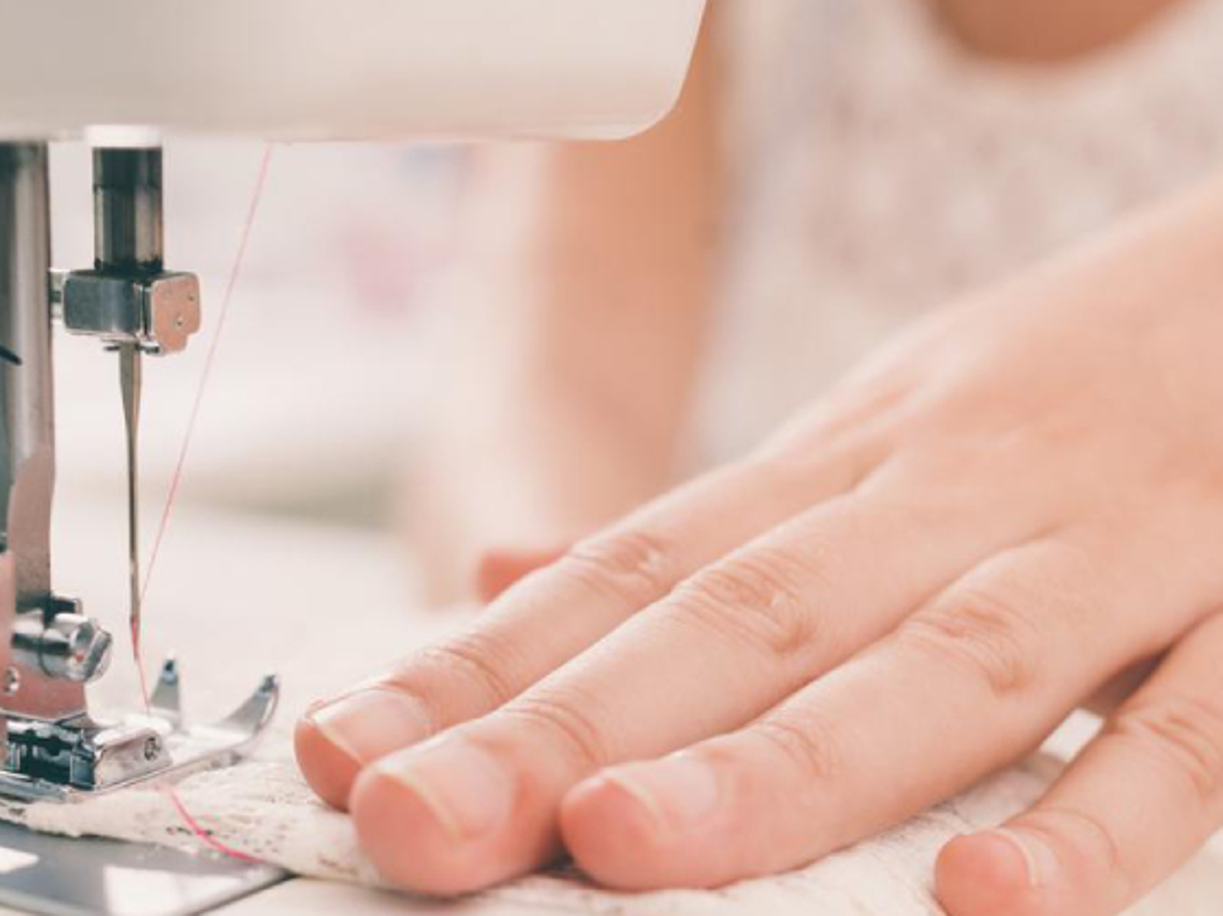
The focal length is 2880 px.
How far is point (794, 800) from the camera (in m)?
0.24
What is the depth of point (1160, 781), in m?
0.27
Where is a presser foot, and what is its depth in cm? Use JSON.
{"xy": [101, 743], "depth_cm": 25.5}
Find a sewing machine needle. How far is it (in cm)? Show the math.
Location: (132, 470)
Endpoints: (130, 342), (136, 647)
Size in pixels = sqrt((136 - 130)**2 + (647 - 342)**2) = 305 px
Actual size ~ 2.7 cm
Depth = focal length * actual size / size in pixels = 2880 * 2.7 / 305 = 25.5 cm
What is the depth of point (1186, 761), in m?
0.27
